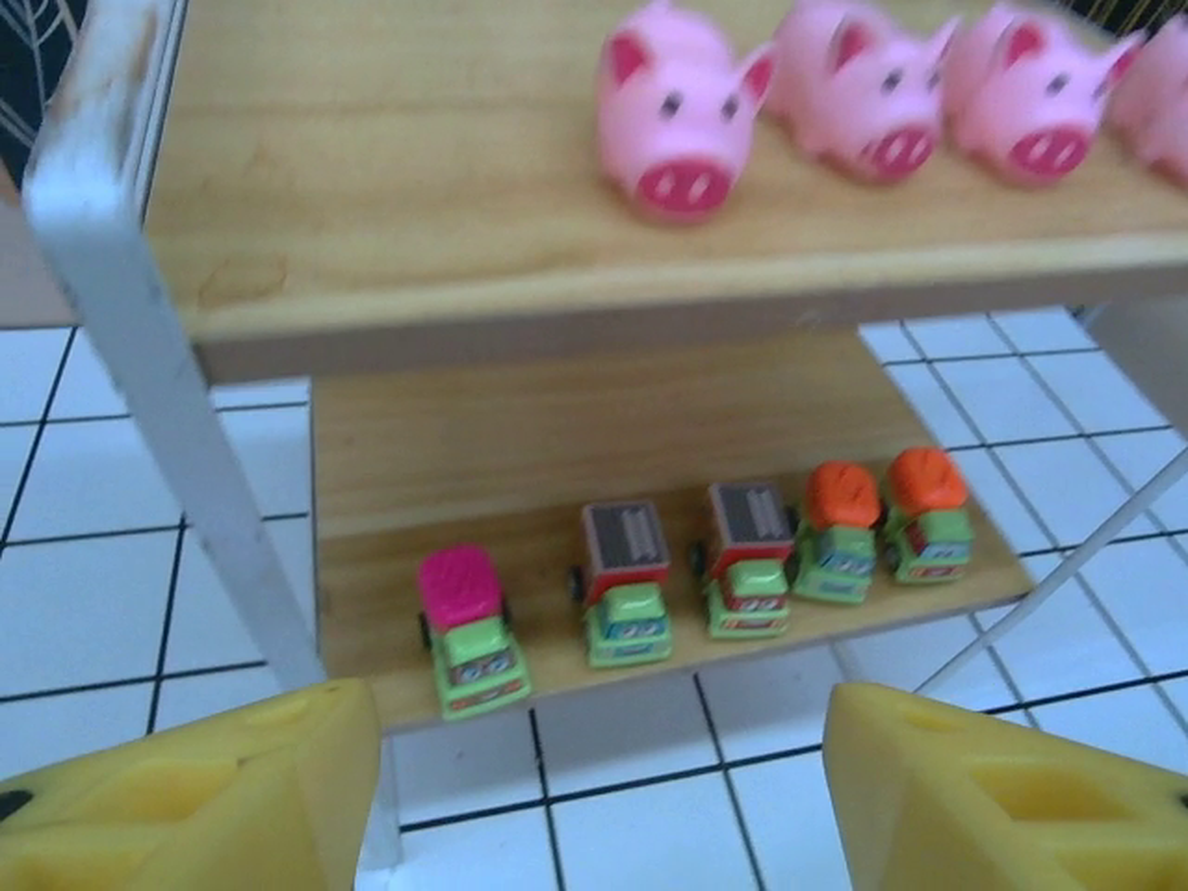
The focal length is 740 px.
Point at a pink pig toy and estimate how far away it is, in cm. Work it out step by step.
Position in the image: (678, 106)
Opposite edges: (598, 90), (751, 135)
Size in pixels = sqrt((751 - 598)**2 + (135 - 90)**2) = 159 px
Real size ~ 3.0 cm
Depth = focal length * real size / size in pixels = 740 * 3.0 / 159 = 14.0 cm
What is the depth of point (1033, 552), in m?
0.532
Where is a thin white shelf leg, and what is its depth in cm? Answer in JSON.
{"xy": [1177, 464], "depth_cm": 24.0}
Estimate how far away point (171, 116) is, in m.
0.148
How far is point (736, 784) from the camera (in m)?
0.400
